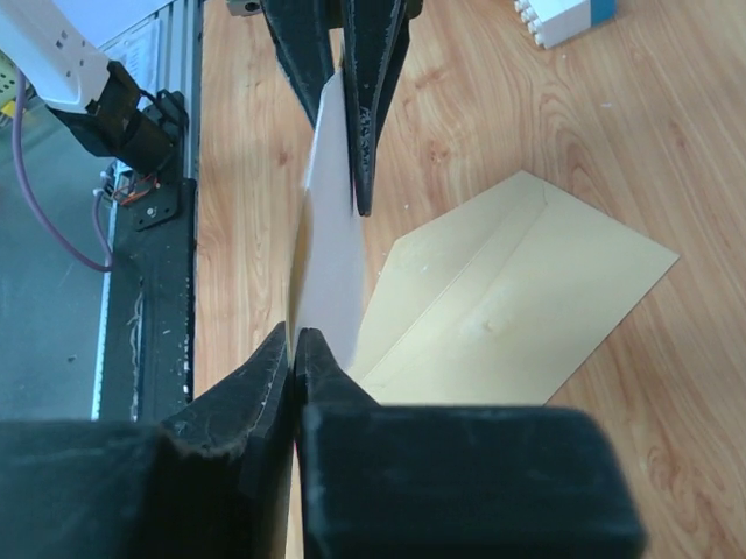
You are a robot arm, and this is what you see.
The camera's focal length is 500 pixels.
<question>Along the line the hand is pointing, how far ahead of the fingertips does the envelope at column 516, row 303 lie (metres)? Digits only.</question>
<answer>0.142</answer>
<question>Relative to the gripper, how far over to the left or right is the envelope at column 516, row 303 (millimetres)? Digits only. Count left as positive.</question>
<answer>-154</answer>
